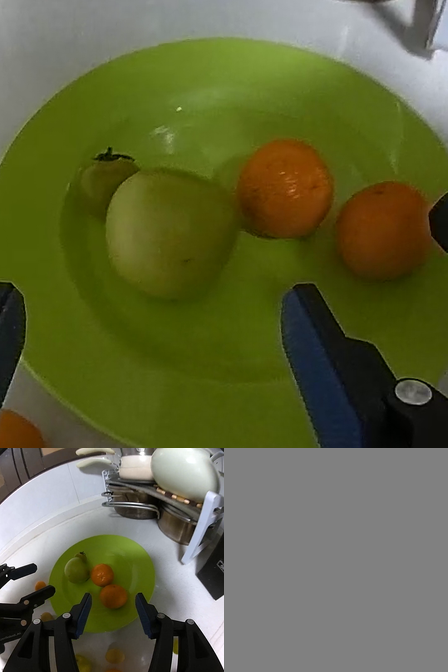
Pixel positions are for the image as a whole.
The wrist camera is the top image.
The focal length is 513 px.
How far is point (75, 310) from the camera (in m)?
0.191
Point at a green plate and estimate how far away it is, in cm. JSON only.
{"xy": [226, 62], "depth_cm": 27.8}
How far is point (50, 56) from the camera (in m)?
0.316
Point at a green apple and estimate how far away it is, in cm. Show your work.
Pixel: (167, 233)
Edges: (106, 213), (230, 255)
Apparent span = √((230 - 106)² + (255 - 213)²) = 131 px
Real span ≈ 4.7 cm
Distance from the camera = focal length × real span / apparent span = 513 × 4.7 / 131 = 18.4 cm
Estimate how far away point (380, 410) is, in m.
0.071
